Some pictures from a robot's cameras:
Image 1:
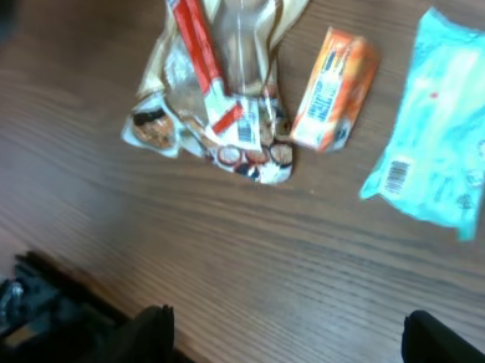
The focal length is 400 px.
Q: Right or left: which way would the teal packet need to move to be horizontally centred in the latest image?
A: Left.
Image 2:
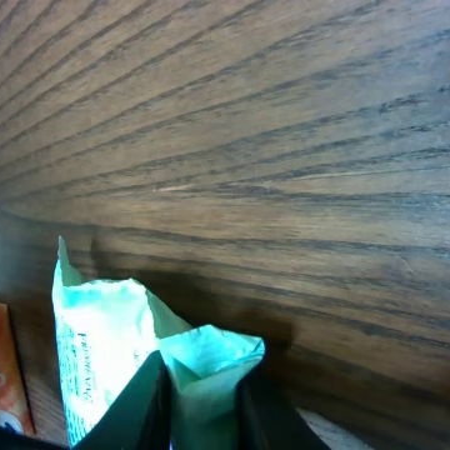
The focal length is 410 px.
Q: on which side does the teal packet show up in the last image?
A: Left.
